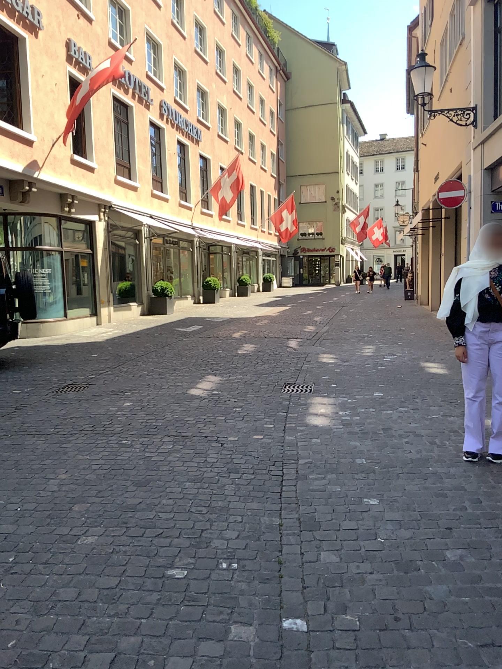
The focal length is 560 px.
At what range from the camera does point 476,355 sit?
3812 millimetres

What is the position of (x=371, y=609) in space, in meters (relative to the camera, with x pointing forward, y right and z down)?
(2.25, 0.48, 1.11)

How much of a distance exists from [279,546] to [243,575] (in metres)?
0.33

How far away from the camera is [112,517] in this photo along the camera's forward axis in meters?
3.12

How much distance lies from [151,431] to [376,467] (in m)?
2.00

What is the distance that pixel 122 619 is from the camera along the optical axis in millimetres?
2188

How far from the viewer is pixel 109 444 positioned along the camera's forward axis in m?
4.49

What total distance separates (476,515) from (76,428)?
338cm

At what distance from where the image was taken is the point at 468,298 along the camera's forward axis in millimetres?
3824

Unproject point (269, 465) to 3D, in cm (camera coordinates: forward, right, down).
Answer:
(399, 12, 95)

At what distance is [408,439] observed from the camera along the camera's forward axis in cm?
446

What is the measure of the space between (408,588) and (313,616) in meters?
0.46

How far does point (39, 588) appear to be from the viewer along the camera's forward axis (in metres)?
2.40

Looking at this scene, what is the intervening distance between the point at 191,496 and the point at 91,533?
26.9 inches

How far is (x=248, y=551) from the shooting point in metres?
2.75

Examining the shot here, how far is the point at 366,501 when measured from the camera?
3318 mm

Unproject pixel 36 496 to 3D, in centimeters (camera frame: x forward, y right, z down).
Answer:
(344, -133, 101)
